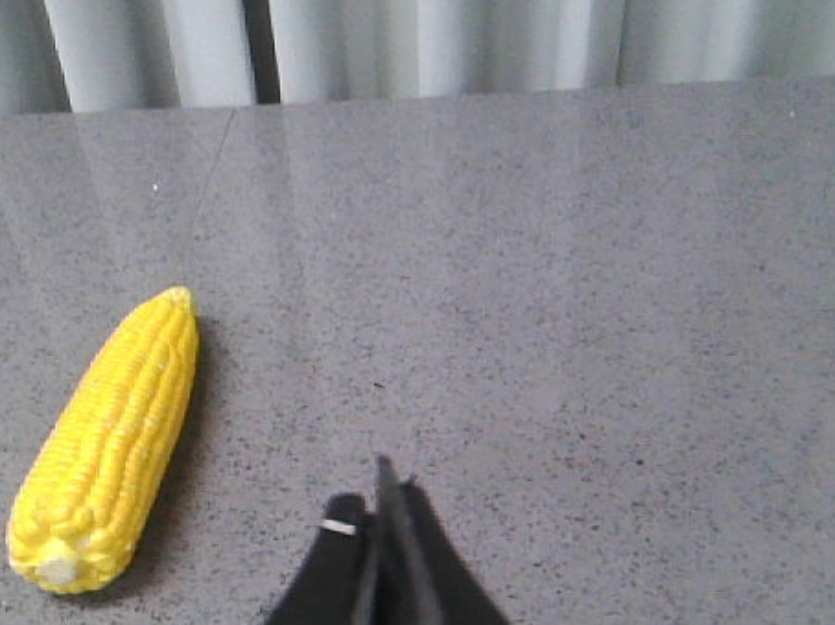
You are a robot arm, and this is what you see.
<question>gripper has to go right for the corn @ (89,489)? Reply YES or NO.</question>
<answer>NO</answer>
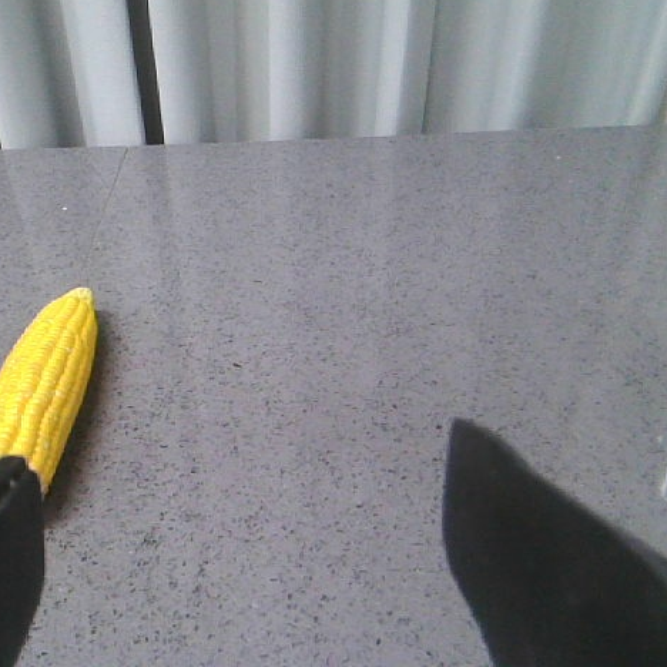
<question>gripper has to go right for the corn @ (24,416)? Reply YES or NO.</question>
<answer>NO</answer>
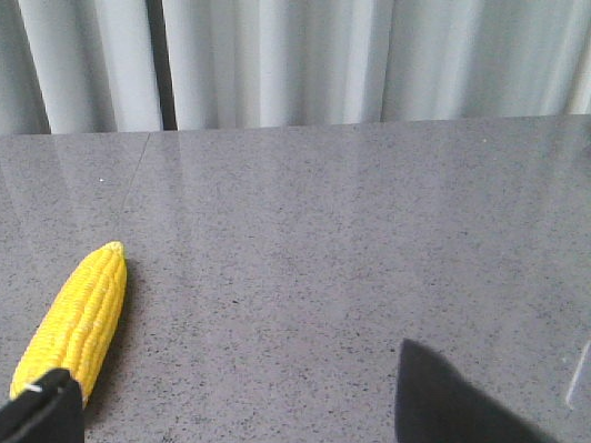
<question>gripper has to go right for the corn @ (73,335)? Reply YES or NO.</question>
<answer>NO</answer>
